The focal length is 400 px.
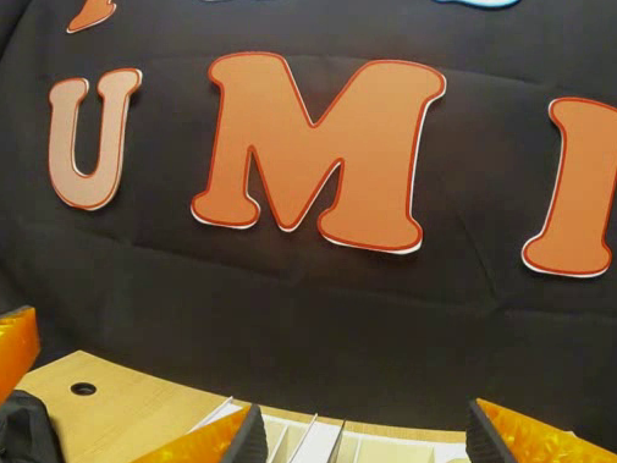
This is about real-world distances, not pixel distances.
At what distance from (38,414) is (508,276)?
76.8 centimetres

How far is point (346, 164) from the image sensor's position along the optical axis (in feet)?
1.79

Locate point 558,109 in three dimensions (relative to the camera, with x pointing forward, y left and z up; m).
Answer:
(0.456, -0.352, 0.207)

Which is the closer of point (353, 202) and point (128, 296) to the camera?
point (353, 202)

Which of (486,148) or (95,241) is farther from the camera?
(95,241)

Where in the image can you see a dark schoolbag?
[0, 455]

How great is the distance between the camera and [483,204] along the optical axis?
1.670 feet

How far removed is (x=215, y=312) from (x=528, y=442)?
2.054 feet

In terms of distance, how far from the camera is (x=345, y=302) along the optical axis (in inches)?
23.37

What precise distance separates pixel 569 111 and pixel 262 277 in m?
0.56

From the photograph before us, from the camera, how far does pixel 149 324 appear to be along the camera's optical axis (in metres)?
0.71

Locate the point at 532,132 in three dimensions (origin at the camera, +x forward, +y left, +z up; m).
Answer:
(0.474, -0.310, 0.164)

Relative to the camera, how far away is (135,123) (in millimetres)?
641

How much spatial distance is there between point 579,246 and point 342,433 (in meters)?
0.44

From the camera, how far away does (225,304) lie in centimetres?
65.7

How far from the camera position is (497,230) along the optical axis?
0.51 meters

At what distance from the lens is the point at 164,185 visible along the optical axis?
2.101ft

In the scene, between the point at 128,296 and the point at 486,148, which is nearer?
the point at 486,148
